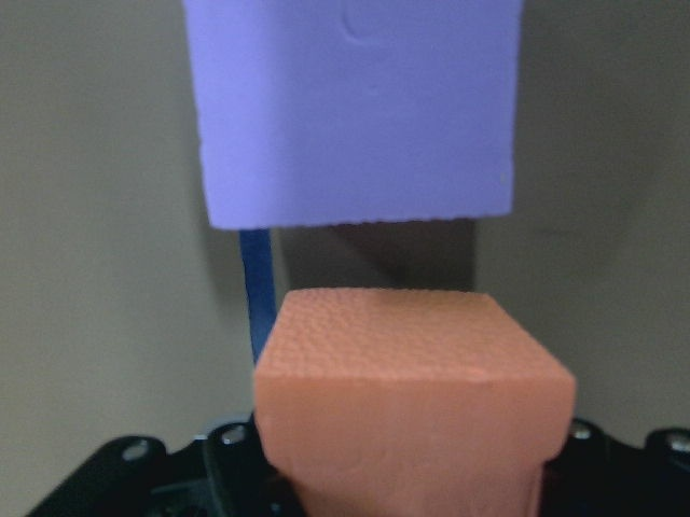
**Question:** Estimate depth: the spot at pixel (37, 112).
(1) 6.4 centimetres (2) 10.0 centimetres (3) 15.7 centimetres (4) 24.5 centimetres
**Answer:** (3) 15.7 centimetres

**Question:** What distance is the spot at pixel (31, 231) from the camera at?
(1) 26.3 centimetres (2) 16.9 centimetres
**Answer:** (2) 16.9 centimetres

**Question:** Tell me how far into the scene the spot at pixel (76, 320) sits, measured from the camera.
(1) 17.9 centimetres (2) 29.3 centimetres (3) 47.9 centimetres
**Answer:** (1) 17.9 centimetres

